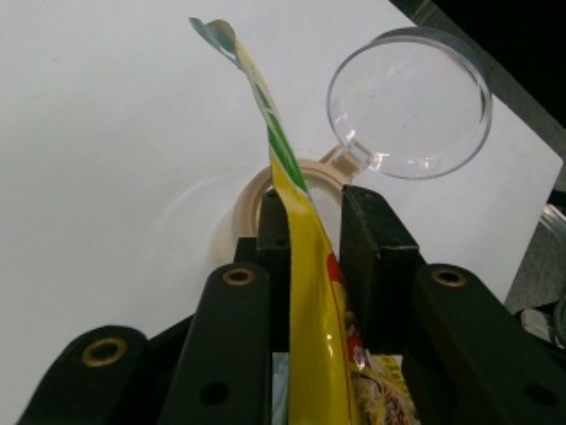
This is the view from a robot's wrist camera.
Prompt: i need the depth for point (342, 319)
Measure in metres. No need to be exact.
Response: 0.09

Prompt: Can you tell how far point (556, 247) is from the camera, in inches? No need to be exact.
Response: 53

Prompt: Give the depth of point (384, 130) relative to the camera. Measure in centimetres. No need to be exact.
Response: 21

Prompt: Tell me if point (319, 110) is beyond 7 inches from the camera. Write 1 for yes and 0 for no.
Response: 1

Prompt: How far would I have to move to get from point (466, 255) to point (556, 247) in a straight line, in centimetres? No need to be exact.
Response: 127

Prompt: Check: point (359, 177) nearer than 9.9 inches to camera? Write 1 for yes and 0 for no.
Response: 0

